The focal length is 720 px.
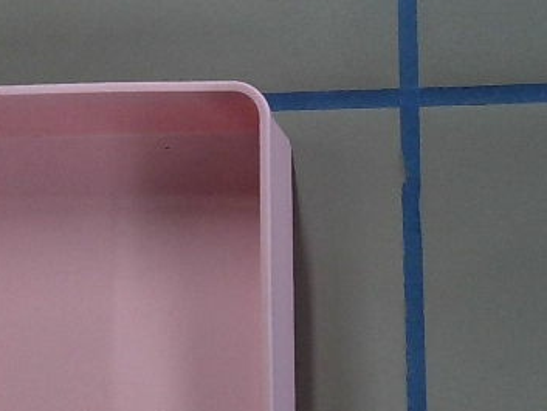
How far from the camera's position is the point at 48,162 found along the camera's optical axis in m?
0.41

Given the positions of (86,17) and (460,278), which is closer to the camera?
(460,278)

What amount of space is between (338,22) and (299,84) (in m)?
0.04

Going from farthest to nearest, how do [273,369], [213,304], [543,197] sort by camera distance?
1. [213,304]
2. [543,197]
3. [273,369]

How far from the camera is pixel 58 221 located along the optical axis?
412 mm

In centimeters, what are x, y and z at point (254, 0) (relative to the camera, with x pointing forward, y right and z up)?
(39.3, -1.1, 11.4)

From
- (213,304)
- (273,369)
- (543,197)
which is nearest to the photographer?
(273,369)

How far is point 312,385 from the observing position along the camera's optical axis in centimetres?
39.0

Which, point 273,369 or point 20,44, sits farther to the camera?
point 20,44

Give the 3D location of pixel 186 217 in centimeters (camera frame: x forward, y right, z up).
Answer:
(39.9, -4.7, -0.6)

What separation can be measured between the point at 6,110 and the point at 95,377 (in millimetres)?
156

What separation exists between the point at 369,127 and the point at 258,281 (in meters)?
0.10

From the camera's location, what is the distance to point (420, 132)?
377 millimetres

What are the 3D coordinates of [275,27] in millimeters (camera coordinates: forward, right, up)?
(391, 1, 99)

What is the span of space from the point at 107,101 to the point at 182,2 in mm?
109

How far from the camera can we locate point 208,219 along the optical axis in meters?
0.40

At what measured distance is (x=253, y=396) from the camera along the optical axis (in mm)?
393

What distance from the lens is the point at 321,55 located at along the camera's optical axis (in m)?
0.39

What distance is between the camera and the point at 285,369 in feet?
1.12

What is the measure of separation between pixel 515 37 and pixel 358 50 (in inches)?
3.30

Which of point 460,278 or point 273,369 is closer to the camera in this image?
point 273,369

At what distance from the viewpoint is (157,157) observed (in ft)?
1.32

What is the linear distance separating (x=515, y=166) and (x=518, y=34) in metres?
0.07
